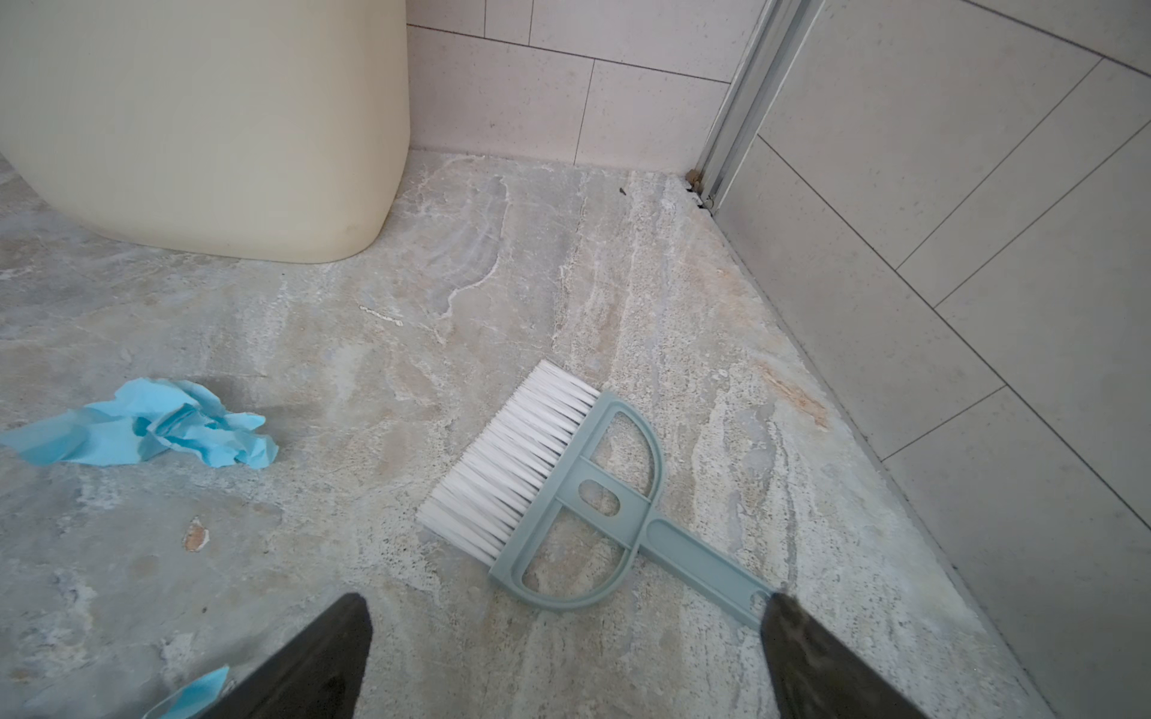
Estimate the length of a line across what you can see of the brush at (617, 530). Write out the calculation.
Real size ≈ 8.4 cm
Edge pixels: (554, 610), (665, 471)
Size in pixels = sqrt((665 - 554)^2 + (610 - 471)^2) = 178 px
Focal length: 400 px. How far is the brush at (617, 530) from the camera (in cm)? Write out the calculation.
Depth = focal length * real size / size in pixels = 400 * 8.4 / 178 = 18.9 cm
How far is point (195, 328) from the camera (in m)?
0.21
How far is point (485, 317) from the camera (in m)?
0.25
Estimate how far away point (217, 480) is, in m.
0.17
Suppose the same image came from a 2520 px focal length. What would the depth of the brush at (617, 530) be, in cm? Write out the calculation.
Depth = focal length * real size / size in pixels = 2520 * 8.4 / 178 = 118.9 cm
